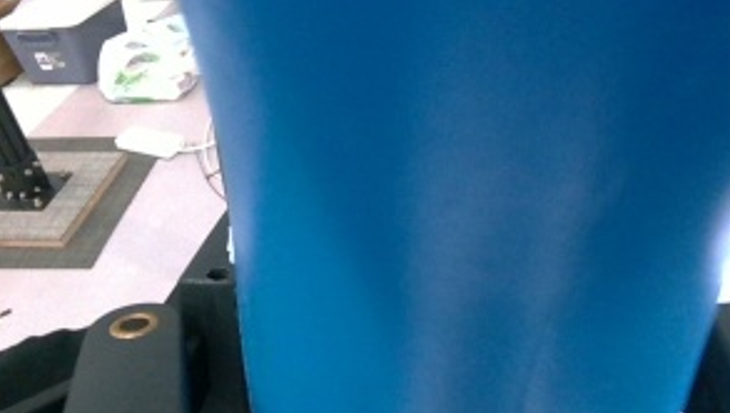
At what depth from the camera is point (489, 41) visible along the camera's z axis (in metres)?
0.037

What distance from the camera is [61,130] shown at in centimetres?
191.6

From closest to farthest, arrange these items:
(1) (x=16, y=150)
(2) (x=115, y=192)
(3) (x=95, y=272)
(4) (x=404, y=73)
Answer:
(4) (x=404, y=73) < (3) (x=95, y=272) < (1) (x=16, y=150) < (2) (x=115, y=192)

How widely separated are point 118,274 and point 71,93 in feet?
3.868

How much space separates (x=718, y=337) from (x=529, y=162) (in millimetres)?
49

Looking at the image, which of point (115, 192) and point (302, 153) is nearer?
point (302, 153)

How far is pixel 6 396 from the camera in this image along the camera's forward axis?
0.395 meters

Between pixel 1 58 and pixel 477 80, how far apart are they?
2.817 meters

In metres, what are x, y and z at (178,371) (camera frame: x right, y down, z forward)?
(-0.022, 0.020, 0.065)

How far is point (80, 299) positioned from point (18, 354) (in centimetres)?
95.8

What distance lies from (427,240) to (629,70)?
0.066 ft

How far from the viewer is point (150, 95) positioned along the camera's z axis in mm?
2065

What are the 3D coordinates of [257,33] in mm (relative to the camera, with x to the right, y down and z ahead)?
(-8, -13, 41)

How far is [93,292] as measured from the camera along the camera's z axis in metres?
1.304

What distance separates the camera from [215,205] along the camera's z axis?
154.9 cm

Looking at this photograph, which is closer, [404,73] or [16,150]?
[404,73]

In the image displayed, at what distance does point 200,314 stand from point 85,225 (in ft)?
5.312

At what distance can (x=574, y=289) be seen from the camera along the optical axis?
0.159ft

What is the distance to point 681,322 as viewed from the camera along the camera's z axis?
0.054m

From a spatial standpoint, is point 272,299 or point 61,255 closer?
point 272,299

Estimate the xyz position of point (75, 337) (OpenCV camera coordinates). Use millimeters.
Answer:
(-235, 107, 441)

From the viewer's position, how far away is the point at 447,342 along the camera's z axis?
0.172 feet

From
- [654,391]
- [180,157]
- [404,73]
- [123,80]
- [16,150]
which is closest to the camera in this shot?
[404,73]
